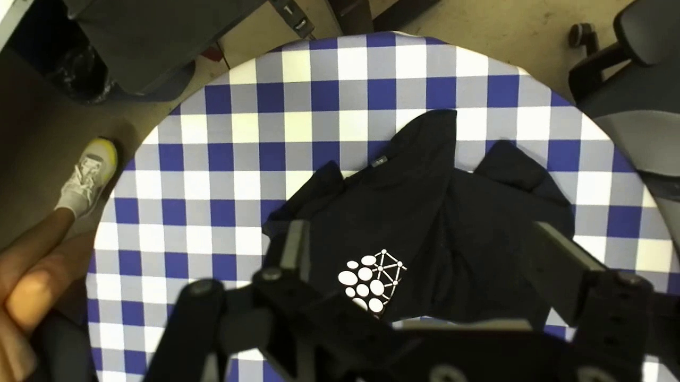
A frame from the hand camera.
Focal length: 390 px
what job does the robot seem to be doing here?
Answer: probably folding or flattening a garment
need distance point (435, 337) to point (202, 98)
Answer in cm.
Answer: roughly 57.0 centimetres
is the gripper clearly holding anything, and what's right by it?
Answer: not clearly, but black cloth is beneath it
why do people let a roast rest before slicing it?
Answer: resting helps the meat keep more of its juices when it's cut.
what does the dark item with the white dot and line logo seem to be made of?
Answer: fabric
